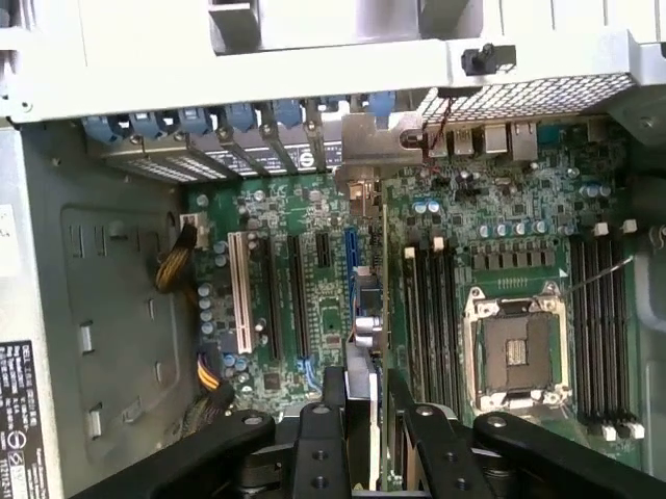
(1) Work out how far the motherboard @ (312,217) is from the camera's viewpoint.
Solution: 29.8 cm
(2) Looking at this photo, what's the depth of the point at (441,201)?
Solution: 29.6 cm
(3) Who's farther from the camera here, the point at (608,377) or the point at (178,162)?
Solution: the point at (608,377)
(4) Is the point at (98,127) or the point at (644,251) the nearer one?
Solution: the point at (98,127)
